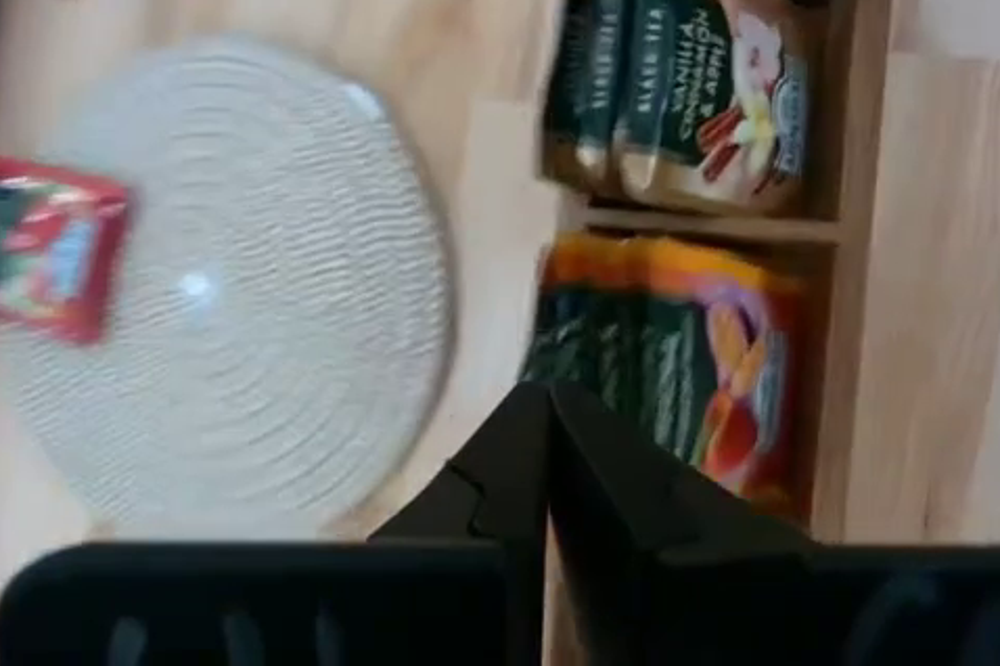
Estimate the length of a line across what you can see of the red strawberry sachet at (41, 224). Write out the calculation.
Actual size ~ 6.5 cm
Opposite edges: (19, 323), (55, 168)
Size in pixels = sqrt((55 - 19)**2 + (323 - 168)**2) = 159 px
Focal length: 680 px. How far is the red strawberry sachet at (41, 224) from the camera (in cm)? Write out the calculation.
Depth = focal length * actual size / size in pixels = 680 * 6.5 / 159 = 27.8 cm
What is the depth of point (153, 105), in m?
0.27
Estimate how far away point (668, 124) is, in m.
0.16
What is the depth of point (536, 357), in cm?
16.6
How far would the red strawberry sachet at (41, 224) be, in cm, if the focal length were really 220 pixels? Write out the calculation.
Depth = focal length * actual size / size in pixels = 220 * 6.5 / 159 = 9.0 cm
